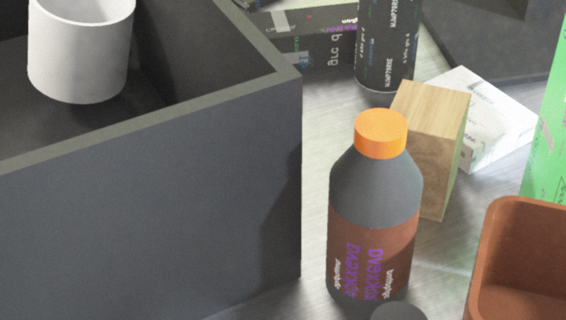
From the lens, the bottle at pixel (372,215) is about 461mm away.
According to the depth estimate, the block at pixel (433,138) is 537mm from the camera.
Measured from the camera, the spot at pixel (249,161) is 454mm away.
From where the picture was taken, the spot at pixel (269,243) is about 509mm away.
